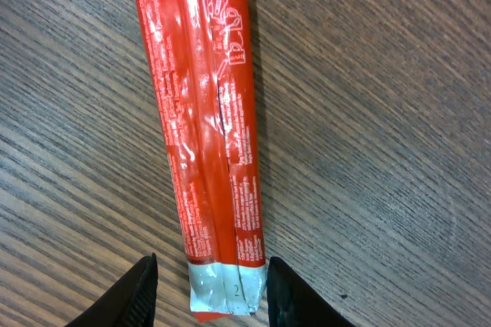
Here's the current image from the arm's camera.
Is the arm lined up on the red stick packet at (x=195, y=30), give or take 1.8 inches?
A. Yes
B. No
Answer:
B
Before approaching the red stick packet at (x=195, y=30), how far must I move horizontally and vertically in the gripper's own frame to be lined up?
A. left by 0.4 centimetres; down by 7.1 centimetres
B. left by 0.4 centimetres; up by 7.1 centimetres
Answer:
B
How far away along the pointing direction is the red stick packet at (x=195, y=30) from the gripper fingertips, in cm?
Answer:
0.9 centimetres
